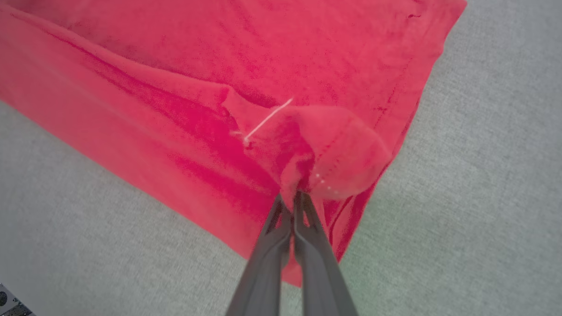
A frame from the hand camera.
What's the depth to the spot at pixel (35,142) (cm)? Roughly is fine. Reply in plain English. Looks like 20 cm.
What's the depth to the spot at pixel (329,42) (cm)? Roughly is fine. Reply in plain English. Looks like 18 cm.
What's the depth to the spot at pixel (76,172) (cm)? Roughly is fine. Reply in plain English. Looks like 19 cm.
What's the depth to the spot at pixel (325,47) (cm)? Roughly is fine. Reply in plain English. Looks like 18 cm.
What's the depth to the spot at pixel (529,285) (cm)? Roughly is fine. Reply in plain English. Looks like 14 cm.
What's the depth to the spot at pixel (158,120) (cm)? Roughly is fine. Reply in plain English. Looks like 17 cm.
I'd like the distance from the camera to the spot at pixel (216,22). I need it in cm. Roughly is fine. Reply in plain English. It's about 19 cm away.
